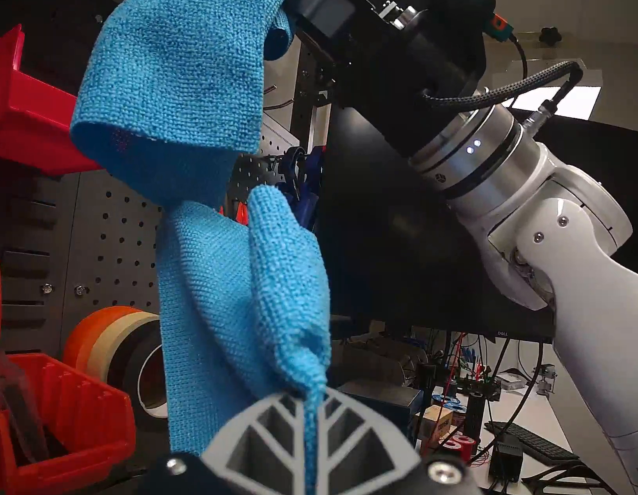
Which one is more distant from the lens: the spot at <365, 89> or the spot at <312, 419>? Answer in a sentence.
Of the spot at <365, 89> and the spot at <312, 419>, the one with the larger depth is the spot at <365, 89>.
Which one is more distant from the lens: the spot at <434, 398> or the spot at <455, 40>? Answer in a sentence.
Of the spot at <434, 398> and the spot at <455, 40>, the one with the larger depth is the spot at <434, 398>.
Which one is more distant from the lens: the spot at <563, 16> or the spot at <229, 404>? Answer in a sentence.
Of the spot at <563, 16> and the spot at <229, 404>, the one with the larger depth is the spot at <563, 16>.
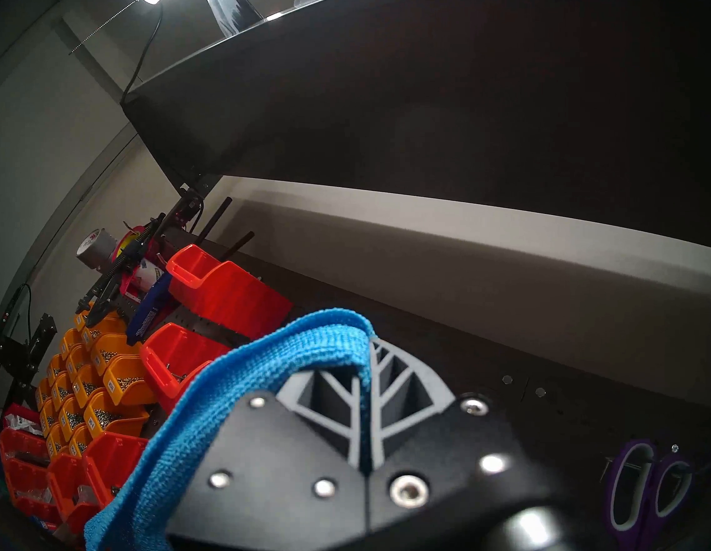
Which one is more distant from the lens: the spot at <226, 98> or the spot at <416, 15>? Answer in a sentence.
Of the spot at <226, 98> and the spot at <416, 15>, the one with the larger depth is the spot at <226, 98>.
Which one is more distant from the lens: the spot at <549, 206> or the spot at <609, 395>? Answer in a sentence.
Of the spot at <549, 206> and the spot at <609, 395>, the one with the larger depth is the spot at <549, 206>.
Which one is more distant from the lens: the spot at <128, 203> or the spot at <489, 364>? Answer in a sentence.
Of the spot at <128, 203> and the spot at <489, 364>, the one with the larger depth is the spot at <128, 203>.
